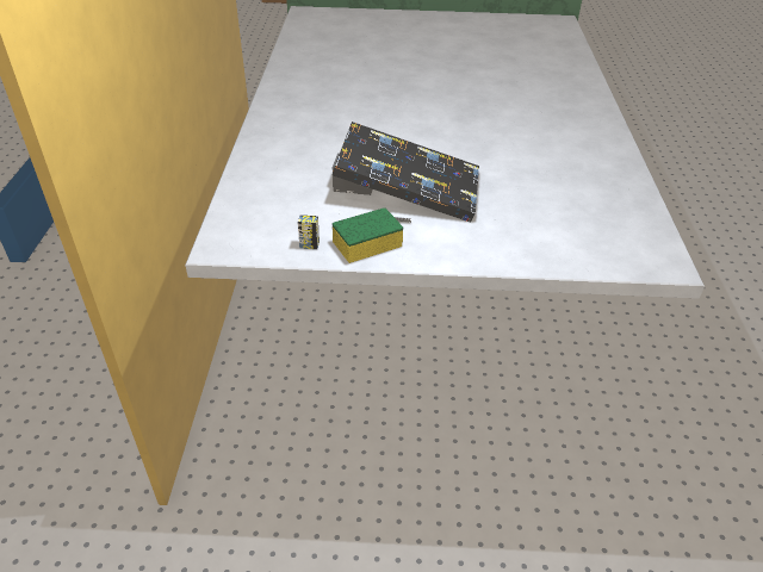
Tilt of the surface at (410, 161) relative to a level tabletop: 16 degrees
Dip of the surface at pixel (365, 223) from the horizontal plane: 0 degrees
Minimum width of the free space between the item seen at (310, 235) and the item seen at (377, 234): 2 centimeters
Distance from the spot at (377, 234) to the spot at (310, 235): 11 centimeters
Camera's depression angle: 41 degrees
